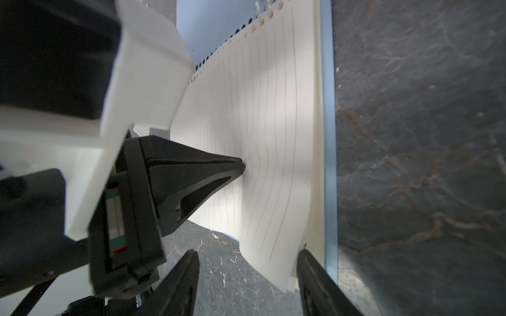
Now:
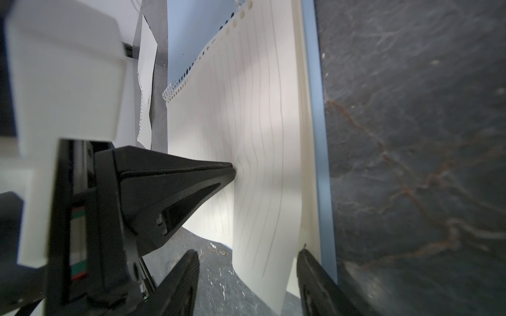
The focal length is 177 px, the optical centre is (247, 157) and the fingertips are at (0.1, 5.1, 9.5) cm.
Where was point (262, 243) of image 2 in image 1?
[269, 233]
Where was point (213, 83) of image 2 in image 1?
[226, 81]
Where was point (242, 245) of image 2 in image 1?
[249, 233]
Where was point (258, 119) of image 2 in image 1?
[272, 120]
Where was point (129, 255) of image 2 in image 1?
[160, 233]
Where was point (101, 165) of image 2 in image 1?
[130, 151]
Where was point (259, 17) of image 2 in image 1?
[279, 27]
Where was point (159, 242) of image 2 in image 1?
[172, 228]
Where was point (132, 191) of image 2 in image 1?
[159, 177]
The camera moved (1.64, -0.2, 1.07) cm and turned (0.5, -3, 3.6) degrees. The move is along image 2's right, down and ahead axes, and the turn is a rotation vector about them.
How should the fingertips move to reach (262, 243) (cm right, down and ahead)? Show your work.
In image 1: (269, 233)
Lens distortion: small
Without the rotation = (269, 233) rotated by (-0.5, 3, -3.6) degrees = (283, 234)
Disparity in x = 283 - 262 = 21 px
Pixels from centre = 283 - 247 = 36 px
Depth = (focal length * move right - pixels from centre * move ahead) / disparity = (177 * 1.64 - 36 * 1.07) / 21 = (290.28 - 38.52) / 21 = 251.76 / 21 = 12.0 cm
Right of the camera ~ 1.0 cm
Down from the camera ~ 5.5 cm
From the fingertips = (right, down, depth) - fingertips = (1.0, 5.5, 12.0) - (0.1, 5.1, 9.5) = (0.9, 0.4, 2.5) cm
Would closing now pinch that exact spot? no
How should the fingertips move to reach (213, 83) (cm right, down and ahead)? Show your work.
In image 1: (226, 81)
Lens distortion: small
Without the rotation = (226, 81) rotated by (-0.5, 3, -3.6) degrees = (231, 84)
Disparity in x = 231 - 213 = 18 px
Pixels from centre = 231 - 247 = -16 px
Depth = (focal length * move right - pixels from centre * move ahead) / disparity = (177 * 1.64 - (-16) * 1.07) / 18 = (290.28 - (-17.12)) / 18 = 307.4 / 18 = 17.1 cm
Right of the camera ~ -3.3 cm
Down from the camera ~ -6.6 cm
From the fingertips = (right, down, depth) - fingertips = (-3.3, -6.6, 17.1) - (0.1, 5.1, 9.5) = (-3.4, -11.7, 7.6) cm
Would closing now pinch that exact spot? no
